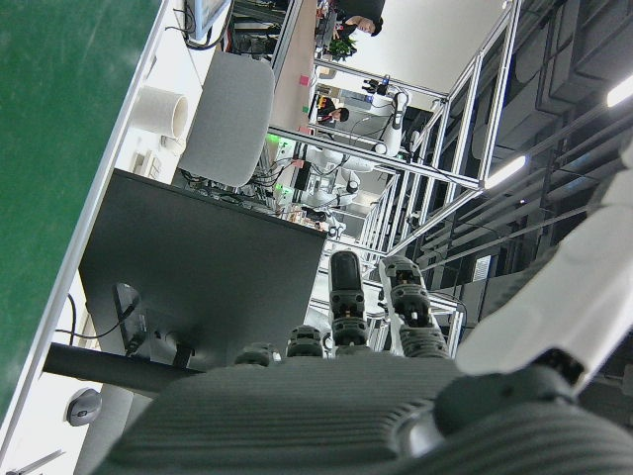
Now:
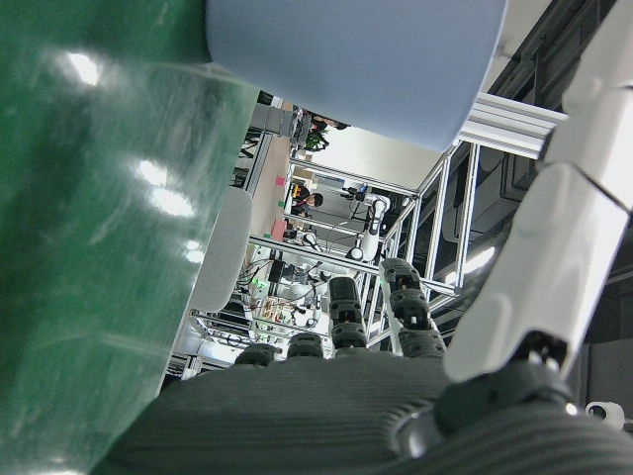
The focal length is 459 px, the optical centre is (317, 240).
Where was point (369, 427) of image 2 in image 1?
on the gripper
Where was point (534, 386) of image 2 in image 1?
on the gripper
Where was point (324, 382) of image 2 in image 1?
on the gripper
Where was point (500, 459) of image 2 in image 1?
on the gripper
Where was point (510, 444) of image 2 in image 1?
on the gripper
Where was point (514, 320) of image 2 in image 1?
moved
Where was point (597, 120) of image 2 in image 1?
out of view
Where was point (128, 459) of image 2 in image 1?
on the gripper
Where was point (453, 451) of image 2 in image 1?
on the gripper
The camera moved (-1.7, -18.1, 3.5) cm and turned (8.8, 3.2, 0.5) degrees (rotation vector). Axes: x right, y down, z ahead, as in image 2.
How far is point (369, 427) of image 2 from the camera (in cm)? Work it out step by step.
Match in image 1: it moves with the camera, so can't triangulate
Depth ≈ 9.6 cm
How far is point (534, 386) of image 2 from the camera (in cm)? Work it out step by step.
Match in image 1: it moves with the camera, so can't triangulate
Depth ≈ 8.5 cm
